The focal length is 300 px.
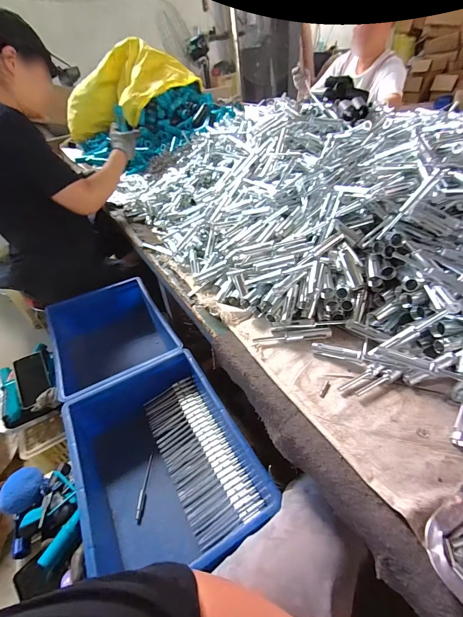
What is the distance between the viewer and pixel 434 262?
49.6cm

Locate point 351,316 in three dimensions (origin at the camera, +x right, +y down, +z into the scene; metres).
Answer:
(0.209, 0.014, 0.521)

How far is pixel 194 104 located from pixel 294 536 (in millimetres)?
1668

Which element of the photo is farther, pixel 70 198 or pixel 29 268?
pixel 29 268

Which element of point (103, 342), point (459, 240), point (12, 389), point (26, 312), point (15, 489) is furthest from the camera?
point (26, 312)

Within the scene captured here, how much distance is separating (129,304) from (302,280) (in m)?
0.685

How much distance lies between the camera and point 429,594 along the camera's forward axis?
0.266 m

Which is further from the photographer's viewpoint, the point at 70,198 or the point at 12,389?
the point at 70,198

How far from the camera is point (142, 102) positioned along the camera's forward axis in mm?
1427

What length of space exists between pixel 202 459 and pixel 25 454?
1.466 ft

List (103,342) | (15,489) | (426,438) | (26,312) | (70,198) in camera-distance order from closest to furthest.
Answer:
(426,438) < (15,489) < (70,198) < (103,342) < (26,312)

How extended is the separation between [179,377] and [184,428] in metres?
0.128

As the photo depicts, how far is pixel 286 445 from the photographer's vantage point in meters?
0.400

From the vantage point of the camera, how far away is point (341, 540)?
1.265 feet

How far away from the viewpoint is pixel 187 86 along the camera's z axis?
5.022 feet

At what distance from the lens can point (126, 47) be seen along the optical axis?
1.482 m

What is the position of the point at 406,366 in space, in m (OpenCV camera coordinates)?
(0.248, 0.083, 0.423)

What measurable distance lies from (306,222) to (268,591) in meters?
0.569

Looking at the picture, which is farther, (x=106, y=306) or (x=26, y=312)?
(x=26, y=312)

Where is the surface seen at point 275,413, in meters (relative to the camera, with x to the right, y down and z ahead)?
(0.060, 0.146, 0.412)

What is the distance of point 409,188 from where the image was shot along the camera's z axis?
1.725 ft

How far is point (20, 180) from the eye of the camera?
966mm

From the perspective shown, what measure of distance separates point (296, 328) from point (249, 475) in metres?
0.308
